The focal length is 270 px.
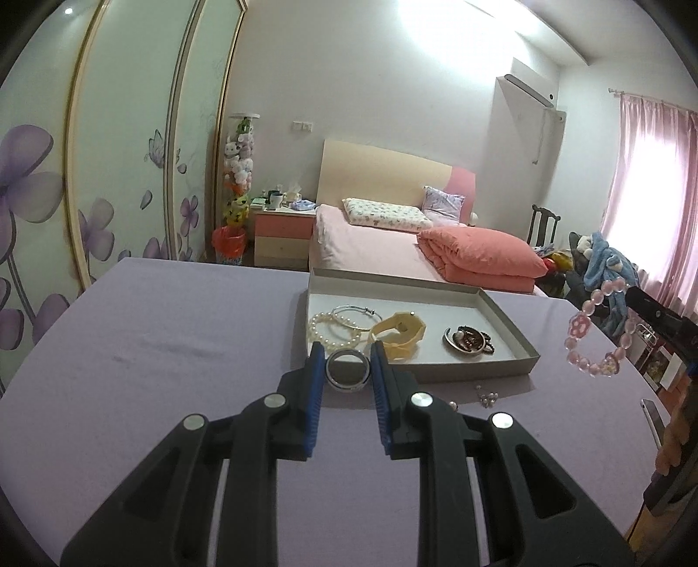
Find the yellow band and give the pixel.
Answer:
[405,336]

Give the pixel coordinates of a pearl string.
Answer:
(331, 331)

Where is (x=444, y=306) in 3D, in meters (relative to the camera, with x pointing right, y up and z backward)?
(0.172, -0.040, -0.456)

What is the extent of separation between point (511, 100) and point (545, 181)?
1066 millimetres

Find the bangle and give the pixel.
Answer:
[346, 371]

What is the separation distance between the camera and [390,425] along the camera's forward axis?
0.226 feet

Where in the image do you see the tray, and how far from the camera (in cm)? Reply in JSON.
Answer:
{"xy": [501, 312], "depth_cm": 40.9}

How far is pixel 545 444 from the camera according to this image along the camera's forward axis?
20.6 centimetres

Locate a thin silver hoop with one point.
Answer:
(356, 315)

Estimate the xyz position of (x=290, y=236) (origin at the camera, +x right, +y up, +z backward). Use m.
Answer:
(-0.437, 0.363, -1.961)

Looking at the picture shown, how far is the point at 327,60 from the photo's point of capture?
63.89 inches

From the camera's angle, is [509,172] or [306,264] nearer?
[306,264]

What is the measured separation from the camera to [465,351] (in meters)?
0.335

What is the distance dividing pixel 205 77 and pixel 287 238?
1372mm

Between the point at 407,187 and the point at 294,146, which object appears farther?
the point at 407,187

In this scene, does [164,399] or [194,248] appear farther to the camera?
[194,248]

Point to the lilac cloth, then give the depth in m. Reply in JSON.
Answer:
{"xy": [152, 349], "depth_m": 0.249}

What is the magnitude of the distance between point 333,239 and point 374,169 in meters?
0.935

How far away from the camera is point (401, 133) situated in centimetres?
202.8

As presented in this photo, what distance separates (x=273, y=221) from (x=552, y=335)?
6.063ft

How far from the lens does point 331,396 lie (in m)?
0.256

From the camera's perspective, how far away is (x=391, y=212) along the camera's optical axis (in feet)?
6.461

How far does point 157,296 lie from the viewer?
336mm
